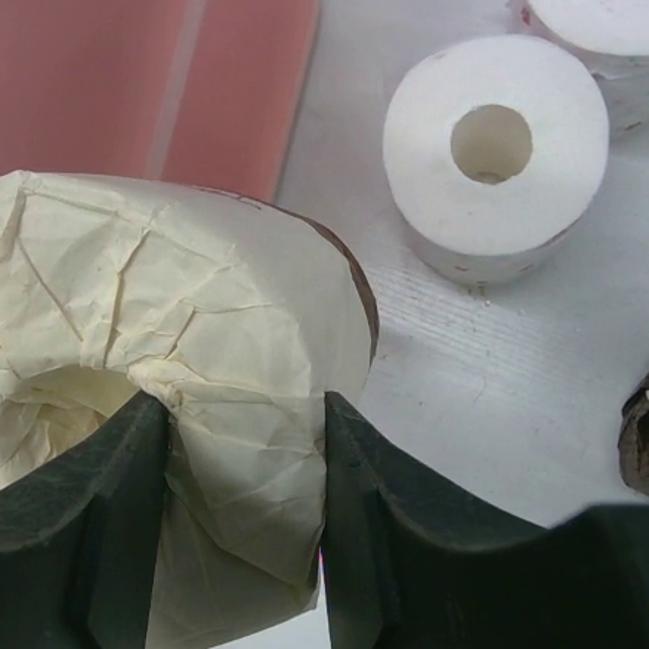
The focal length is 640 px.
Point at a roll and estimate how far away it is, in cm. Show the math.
Pixel: (497, 117)
Opposite edges: (394, 195), (606, 117)
Apparent span = √((606 − 394)² + (195 − 117)²) = 226 px
True span ≈ 10.2 cm
Depth = focal length × true span / apparent span = 640 × 10.2 / 226 = 28.9 cm
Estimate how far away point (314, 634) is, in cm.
42.5
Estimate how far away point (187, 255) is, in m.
0.127
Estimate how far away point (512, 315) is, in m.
0.407
